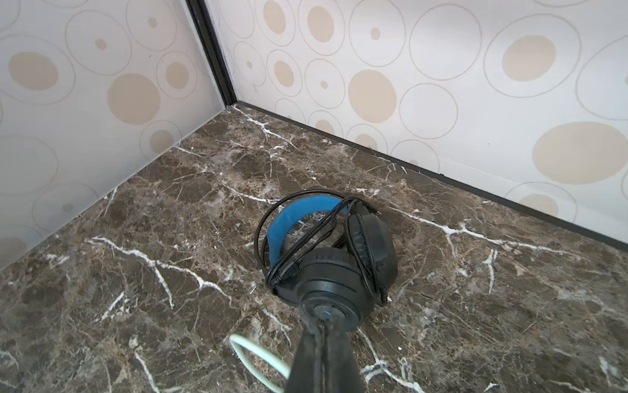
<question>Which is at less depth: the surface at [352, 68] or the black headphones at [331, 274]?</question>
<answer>black headphones at [331, 274]</answer>
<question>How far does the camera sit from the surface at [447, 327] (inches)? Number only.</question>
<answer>13.6</answer>
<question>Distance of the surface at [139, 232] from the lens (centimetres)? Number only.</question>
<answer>49.0</answer>
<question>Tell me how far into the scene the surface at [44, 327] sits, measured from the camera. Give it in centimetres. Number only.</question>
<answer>40.5</answer>
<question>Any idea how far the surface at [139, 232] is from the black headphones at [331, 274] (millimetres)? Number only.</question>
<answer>382</answer>
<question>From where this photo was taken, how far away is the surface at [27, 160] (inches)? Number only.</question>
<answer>19.4</answer>
